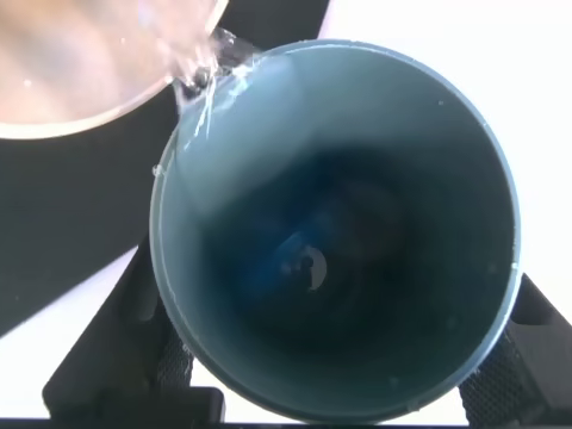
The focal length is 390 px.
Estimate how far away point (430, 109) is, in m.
0.08
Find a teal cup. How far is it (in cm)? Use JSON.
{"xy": [379, 138], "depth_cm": 9.8}
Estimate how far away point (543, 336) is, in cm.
7.6
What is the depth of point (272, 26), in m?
0.30
